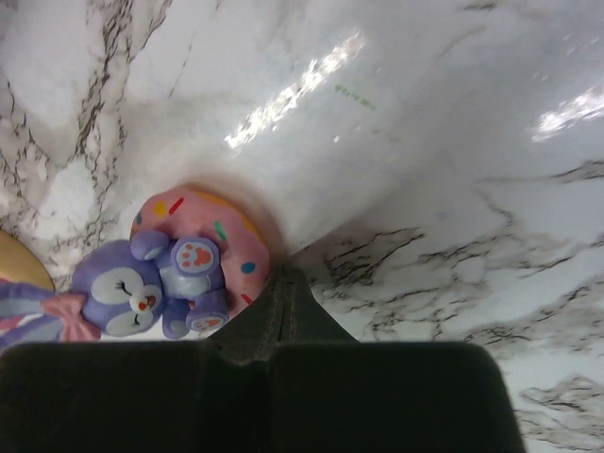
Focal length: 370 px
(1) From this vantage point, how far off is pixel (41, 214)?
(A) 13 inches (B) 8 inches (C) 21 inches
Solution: B
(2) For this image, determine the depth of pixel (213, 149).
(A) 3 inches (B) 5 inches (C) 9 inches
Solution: B
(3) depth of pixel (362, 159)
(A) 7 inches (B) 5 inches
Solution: B
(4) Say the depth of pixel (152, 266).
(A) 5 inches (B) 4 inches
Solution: A
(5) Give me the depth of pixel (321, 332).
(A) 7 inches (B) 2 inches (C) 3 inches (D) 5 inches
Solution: C
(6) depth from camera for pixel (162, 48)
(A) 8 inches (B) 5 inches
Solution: B
